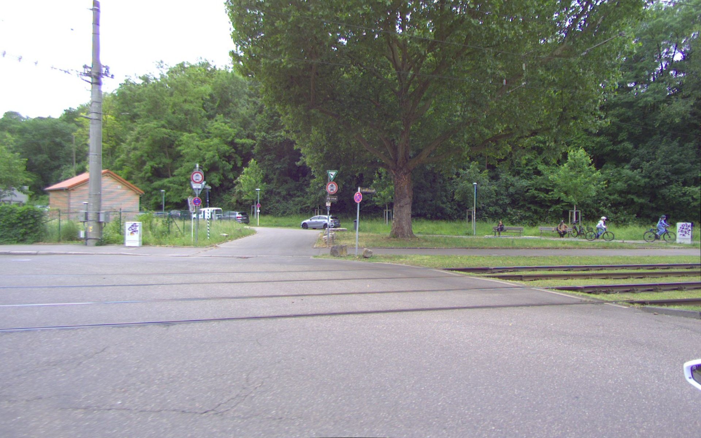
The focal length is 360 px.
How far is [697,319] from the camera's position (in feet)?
18.6

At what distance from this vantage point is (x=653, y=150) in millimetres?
31826

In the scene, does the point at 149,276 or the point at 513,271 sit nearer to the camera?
the point at 149,276

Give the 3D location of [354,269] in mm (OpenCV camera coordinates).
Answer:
(33, 1275, 9953)

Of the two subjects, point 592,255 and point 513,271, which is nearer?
point 513,271

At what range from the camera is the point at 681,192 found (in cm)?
3101

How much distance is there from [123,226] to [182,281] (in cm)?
1470

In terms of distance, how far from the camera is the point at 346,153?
26.6 meters

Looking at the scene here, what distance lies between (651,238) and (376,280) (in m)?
22.0

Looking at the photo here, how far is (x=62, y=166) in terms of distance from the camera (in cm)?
7794

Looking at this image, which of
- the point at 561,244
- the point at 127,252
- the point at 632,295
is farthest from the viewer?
the point at 561,244

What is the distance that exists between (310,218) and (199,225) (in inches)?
546

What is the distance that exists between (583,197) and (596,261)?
85.5 ft

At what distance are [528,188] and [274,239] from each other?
93.1 feet

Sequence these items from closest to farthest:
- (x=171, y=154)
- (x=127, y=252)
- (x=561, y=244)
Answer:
(x=127, y=252), (x=561, y=244), (x=171, y=154)

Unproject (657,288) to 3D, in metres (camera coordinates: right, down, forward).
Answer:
(7.49, 1.57, 8.84)

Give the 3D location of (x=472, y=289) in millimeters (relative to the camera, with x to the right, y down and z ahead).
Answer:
(2454, 1349, 7398)

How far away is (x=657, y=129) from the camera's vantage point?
34.6 meters

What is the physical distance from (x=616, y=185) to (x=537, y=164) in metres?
7.30

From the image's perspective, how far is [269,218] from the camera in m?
42.3

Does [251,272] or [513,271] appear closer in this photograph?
[251,272]

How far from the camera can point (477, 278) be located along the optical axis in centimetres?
883

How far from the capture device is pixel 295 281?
8045mm
